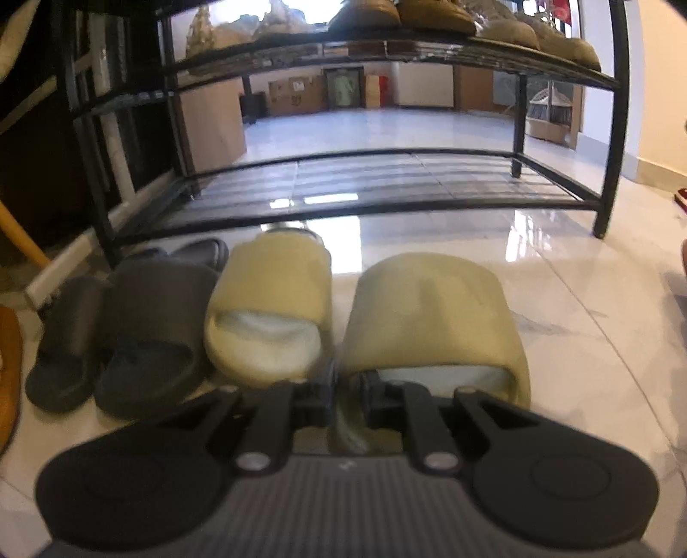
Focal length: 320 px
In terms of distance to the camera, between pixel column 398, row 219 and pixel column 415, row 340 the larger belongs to pixel column 398, row 219.
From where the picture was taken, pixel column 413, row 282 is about 15 centimetres away.
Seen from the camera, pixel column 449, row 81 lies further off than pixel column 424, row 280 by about 200 centimetres.
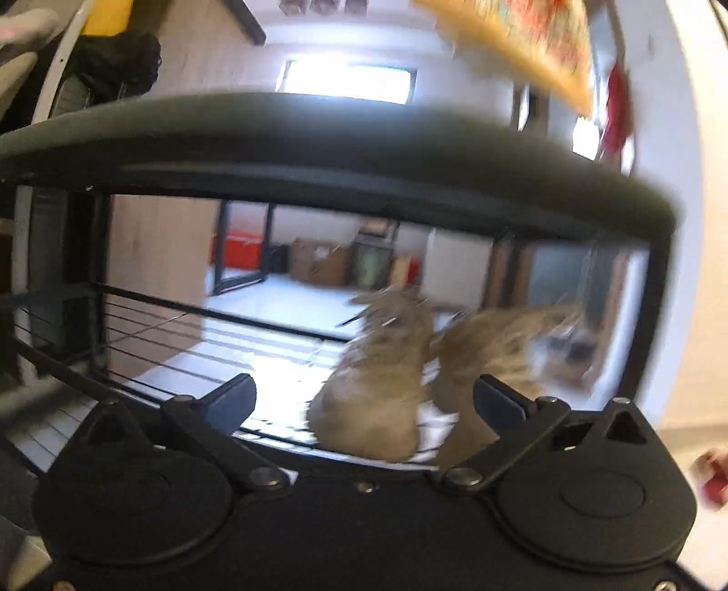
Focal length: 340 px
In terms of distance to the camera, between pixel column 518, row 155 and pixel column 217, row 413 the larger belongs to pixel column 518, row 155.
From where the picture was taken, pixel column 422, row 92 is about 263 centimetres away.
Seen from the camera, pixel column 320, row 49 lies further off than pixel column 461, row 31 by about 228 centimetres.
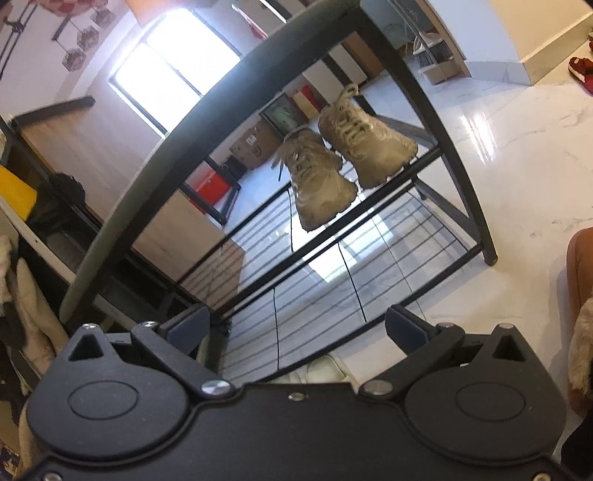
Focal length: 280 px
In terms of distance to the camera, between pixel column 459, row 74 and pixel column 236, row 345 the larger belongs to pixel column 459, row 74.
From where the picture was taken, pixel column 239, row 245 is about 129 centimetres away.
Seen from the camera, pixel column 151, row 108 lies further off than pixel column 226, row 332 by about 195 centimetres.
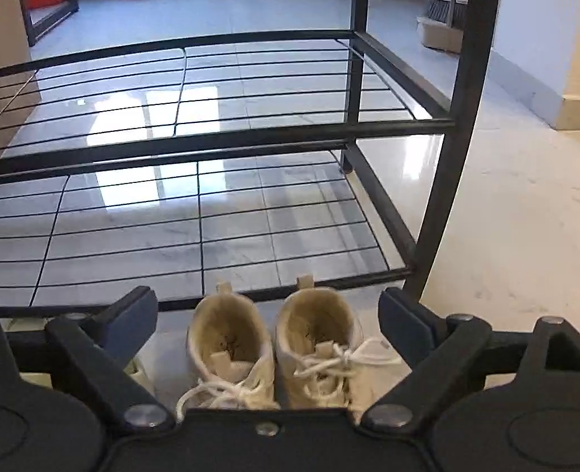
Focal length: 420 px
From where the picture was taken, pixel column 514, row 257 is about 58 centimetres away.
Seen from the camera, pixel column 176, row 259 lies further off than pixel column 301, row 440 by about 50 centimetres.
